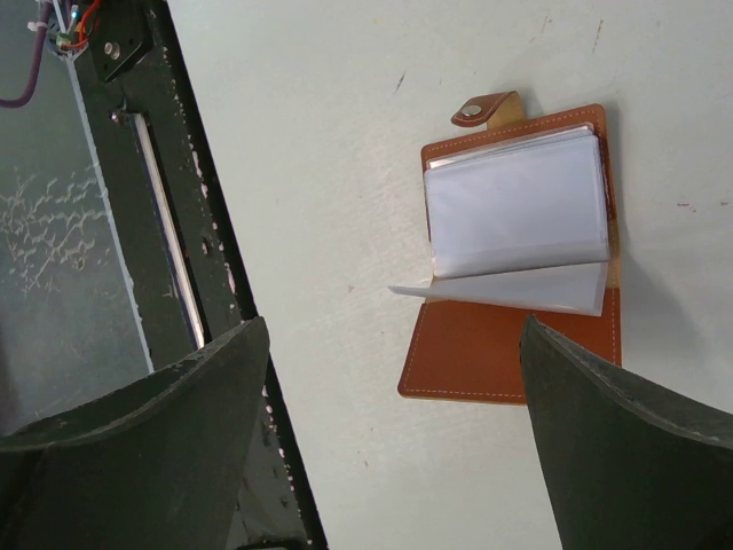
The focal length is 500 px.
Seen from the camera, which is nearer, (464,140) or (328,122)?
(464,140)

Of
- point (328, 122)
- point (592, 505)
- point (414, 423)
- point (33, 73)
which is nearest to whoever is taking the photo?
point (592, 505)

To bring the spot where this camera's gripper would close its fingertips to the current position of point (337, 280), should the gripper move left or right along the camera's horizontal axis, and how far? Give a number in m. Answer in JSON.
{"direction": "left", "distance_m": 0.027}

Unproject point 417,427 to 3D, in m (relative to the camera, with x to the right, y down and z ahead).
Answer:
(0.033, 0.097, 0.311)

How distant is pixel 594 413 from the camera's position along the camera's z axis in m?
0.091

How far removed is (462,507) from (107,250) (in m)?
0.382

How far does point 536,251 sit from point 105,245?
396mm

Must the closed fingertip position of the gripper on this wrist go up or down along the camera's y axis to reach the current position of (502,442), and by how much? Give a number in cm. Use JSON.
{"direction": "down", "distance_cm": 8.0}

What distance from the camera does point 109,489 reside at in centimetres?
6.9

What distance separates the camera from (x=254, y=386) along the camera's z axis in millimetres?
138

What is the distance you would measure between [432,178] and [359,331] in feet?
0.370

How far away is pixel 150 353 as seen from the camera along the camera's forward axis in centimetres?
44.4

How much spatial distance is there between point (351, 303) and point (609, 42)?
0.211 m

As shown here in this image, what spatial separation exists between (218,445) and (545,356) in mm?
80

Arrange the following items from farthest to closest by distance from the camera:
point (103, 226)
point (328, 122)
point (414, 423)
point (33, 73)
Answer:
point (33, 73) → point (103, 226) → point (328, 122) → point (414, 423)

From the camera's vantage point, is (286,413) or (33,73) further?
(33,73)

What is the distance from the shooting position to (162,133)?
1.389 feet

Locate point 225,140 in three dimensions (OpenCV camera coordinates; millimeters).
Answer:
(-108, -103, 386)

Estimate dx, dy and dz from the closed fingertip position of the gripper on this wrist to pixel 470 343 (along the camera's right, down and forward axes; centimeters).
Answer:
(4.5, 1.7, 9.7)

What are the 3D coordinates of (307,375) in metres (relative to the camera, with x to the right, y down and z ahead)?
(-0.042, 0.072, 0.356)

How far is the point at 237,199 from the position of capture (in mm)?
383

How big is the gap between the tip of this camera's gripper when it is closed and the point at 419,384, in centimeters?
10.5

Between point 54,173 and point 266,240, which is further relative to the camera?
point 54,173

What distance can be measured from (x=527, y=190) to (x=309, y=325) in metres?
0.178

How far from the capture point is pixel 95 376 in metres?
0.494

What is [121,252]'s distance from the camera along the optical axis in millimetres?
456

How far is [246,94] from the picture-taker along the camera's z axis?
0.371 meters
